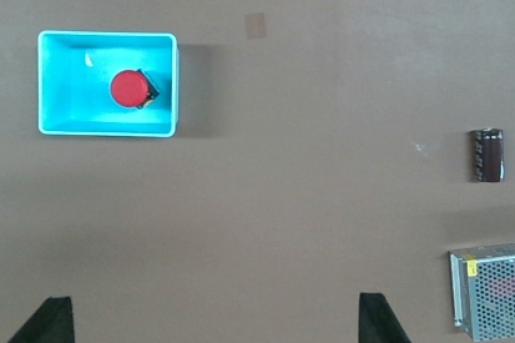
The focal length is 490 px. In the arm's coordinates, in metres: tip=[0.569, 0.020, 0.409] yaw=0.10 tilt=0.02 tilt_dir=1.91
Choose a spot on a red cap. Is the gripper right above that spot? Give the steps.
Red cap: at (130, 86)
Spot straight below the gripper: (243, 151)
Error right in the image ~ -0.114 m
Error up in the image ~ 0.079 m
Image right, in the arm's axes = (cos(yaw), sin(yaw)) = (cos(0.10), sin(0.10)) = (0.995, 0.100)
Image up, in the arm's axes = (-sin(yaw), cos(yaw)) = (-0.100, 0.995)
Move = error right * image right + error up * image up = -0.114 * (0.995, 0.100) + 0.079 * (-0.100, 0.995) = (-0.121, 0.067) m
Goal = tip + move = (0.569, 0.020) + (-0.121, 0.067) = (0.448, 0.087) m
Length of the move = sqrt((-0.121)**2 + 0.067**2) = 0.138 m
Lined up (within 0.02 m)? 0.138 >= 0.02, so no
